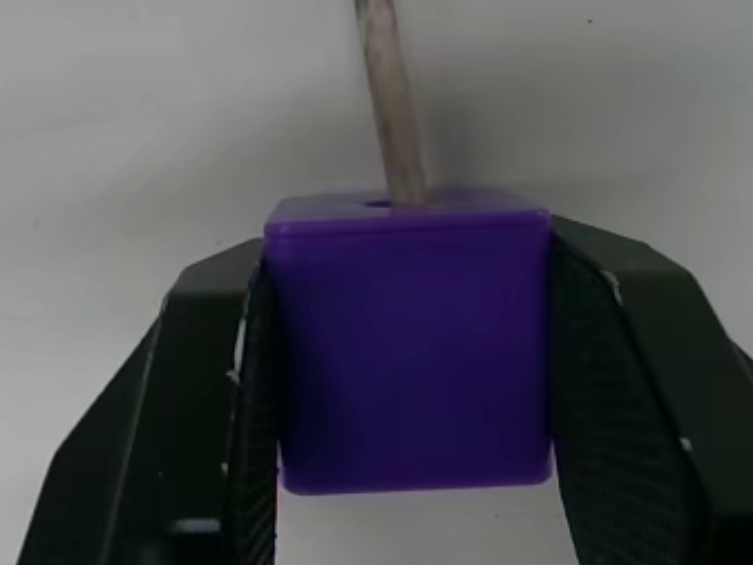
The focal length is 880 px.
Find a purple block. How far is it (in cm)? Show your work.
Pixel: (412, 309)
Opposite edges: (407, 210), (417, 487)
Size in pixels = sqrt((417 - 407)^2 + (487 - 210)^2) = 277 px
True size: about 2.8 cm
Depth = focal length * true size / size in pixels = 880 * 2.8 / 277 = 8.9 cm
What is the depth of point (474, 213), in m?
0.087
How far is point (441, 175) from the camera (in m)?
0.113
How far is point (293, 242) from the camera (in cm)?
8.5
